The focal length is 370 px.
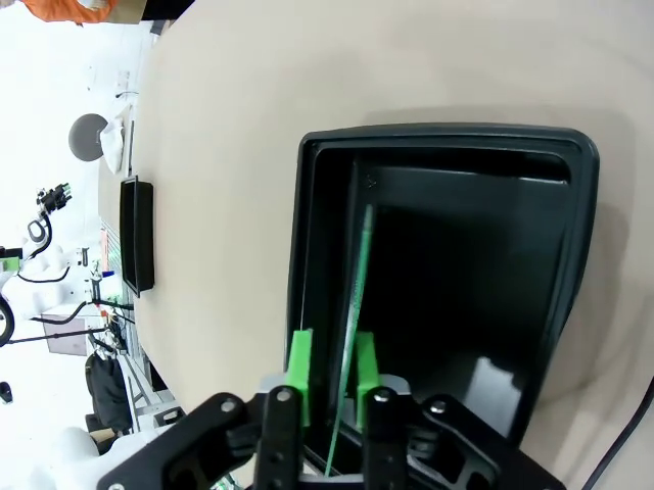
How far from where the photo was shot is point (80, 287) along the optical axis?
4.722ft

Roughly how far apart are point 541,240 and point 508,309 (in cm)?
3.2

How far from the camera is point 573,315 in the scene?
115 mm

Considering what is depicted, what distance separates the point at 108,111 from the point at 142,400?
235.8 cm

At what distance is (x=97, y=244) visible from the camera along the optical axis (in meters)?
2.119

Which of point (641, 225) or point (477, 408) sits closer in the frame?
point (641, 225)

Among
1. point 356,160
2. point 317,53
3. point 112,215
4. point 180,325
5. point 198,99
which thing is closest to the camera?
point 356,160

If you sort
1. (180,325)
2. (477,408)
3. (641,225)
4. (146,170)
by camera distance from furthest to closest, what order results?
(146,170) → (180,325) → (477,408) → (641,225)

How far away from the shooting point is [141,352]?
1.592 metres

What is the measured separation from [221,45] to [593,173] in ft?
1.167

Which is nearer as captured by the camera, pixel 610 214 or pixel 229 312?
pixel 610 214

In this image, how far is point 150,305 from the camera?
57.4 centimetres

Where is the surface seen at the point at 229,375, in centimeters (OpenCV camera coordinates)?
(-9.6, 12.1, 34.5)

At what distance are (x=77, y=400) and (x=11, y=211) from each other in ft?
5.491

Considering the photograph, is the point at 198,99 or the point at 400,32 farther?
the point at 198,99

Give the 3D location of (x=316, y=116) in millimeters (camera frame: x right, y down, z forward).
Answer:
(-6, -86, 218)

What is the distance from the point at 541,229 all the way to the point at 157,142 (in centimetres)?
52.4

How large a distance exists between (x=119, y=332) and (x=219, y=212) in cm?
169.4

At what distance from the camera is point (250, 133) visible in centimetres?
27.9

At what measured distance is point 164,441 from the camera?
8.0cm

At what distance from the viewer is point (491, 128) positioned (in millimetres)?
108

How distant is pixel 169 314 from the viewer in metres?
0.491

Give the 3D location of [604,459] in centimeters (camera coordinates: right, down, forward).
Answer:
(11.3, 8.3, 9.9)
